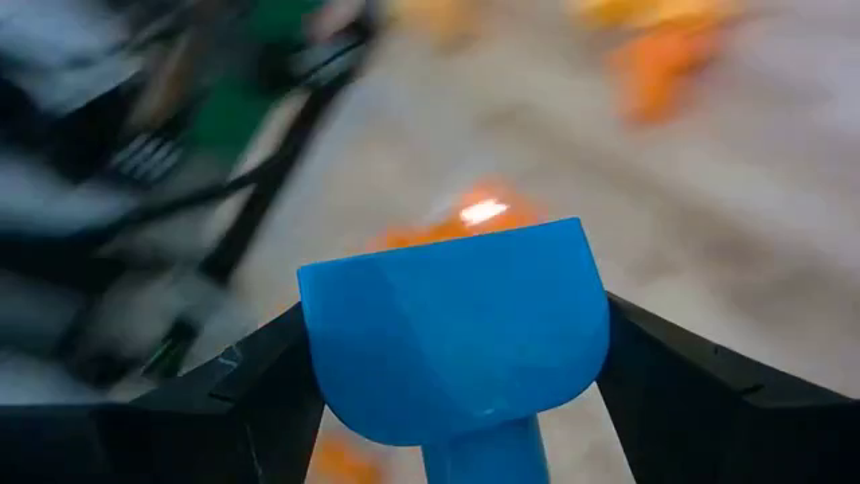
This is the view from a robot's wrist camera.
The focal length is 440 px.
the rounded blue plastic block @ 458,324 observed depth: 0.08 meters.
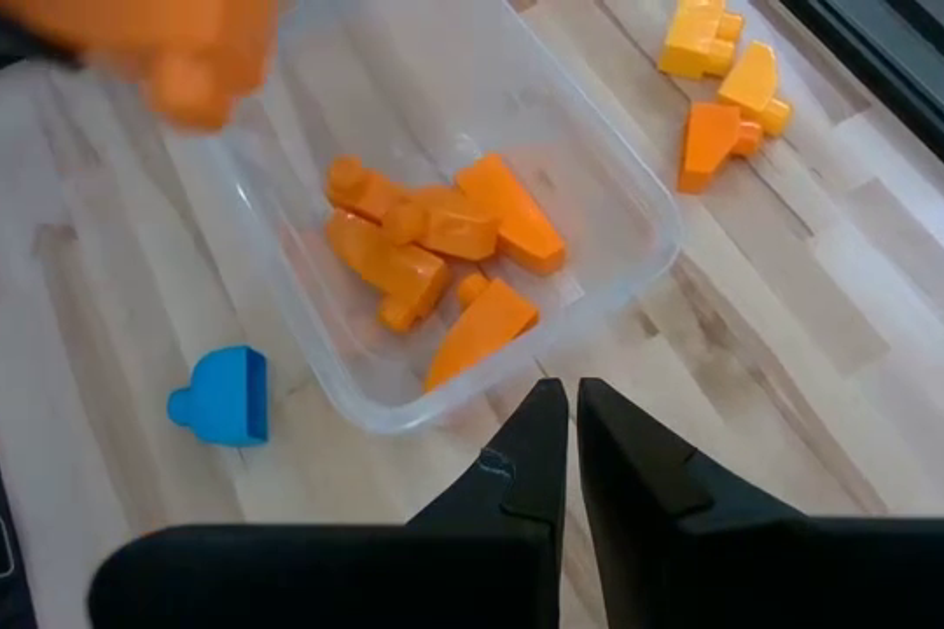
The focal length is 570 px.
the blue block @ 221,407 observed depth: 0.37 meters.
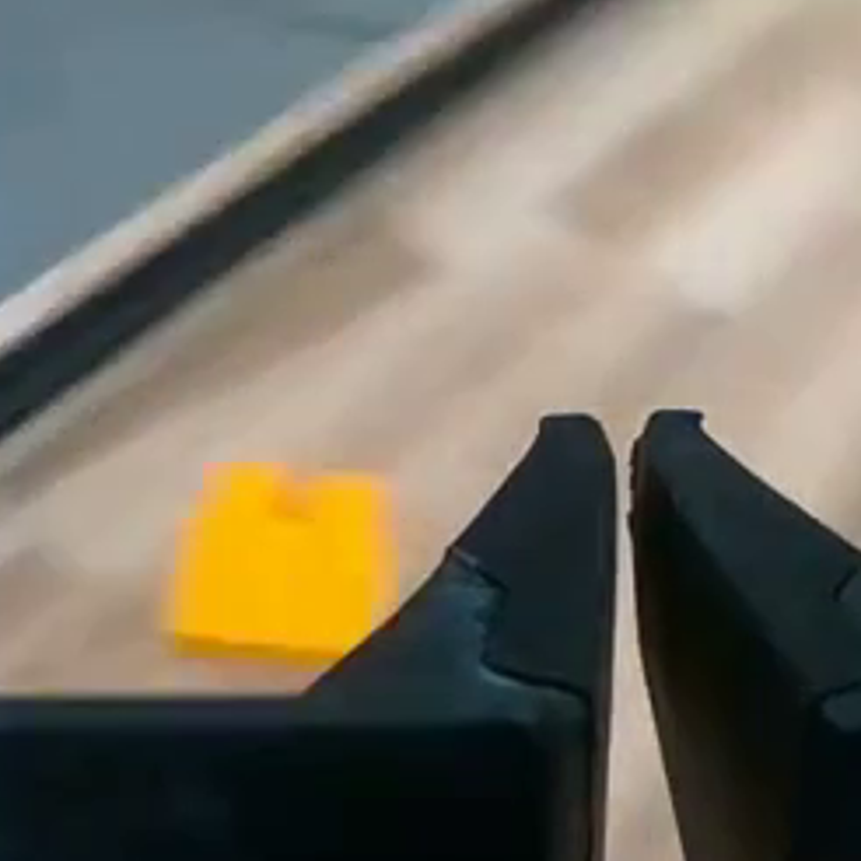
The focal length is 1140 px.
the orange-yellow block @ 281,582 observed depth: 0.35 meters.
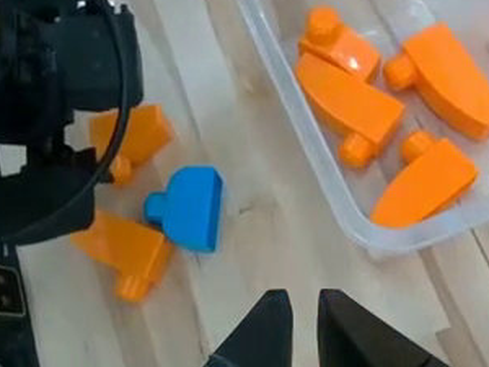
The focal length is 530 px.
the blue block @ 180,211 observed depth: 0.42 meters.
